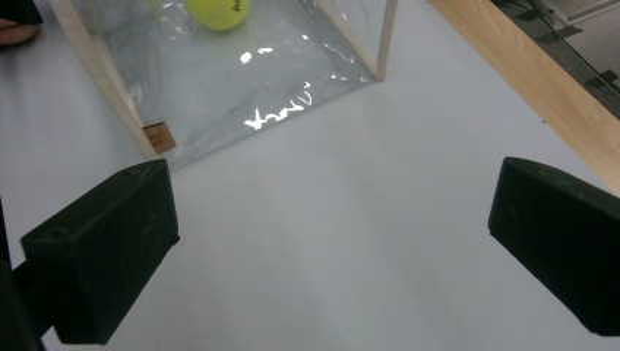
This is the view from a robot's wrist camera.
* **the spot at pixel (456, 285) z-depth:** 25.9 cm
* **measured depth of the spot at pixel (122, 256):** 6.4 cm
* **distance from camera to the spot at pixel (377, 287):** 25.7 cm
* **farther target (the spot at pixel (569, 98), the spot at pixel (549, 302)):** The spot at pixel (569, 98)
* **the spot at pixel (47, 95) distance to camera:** 32.5 cm
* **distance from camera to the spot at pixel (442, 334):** 24.4 cm
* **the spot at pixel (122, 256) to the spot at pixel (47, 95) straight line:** 36.2 cm
